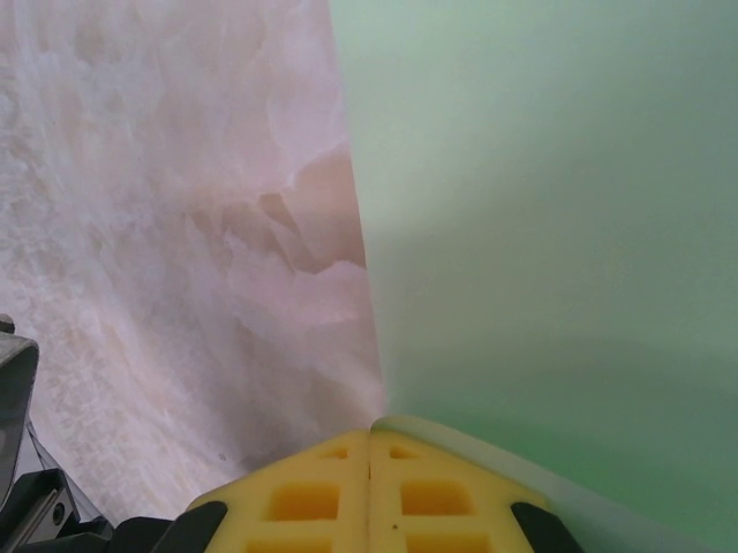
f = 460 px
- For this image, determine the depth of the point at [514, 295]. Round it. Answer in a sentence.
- Relative to the camera, the point at [514, 295] sits at a depth of 0.08 metres.
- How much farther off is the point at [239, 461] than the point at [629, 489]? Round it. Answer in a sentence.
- Along the optical axis, the point at [239, 461] is offset behind the point at [629, 489] by 0.10 metres.
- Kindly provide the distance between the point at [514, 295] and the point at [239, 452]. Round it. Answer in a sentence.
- The vector from the point at [514, 295] to the point at [239, 452] has a length of 0.13 metres.
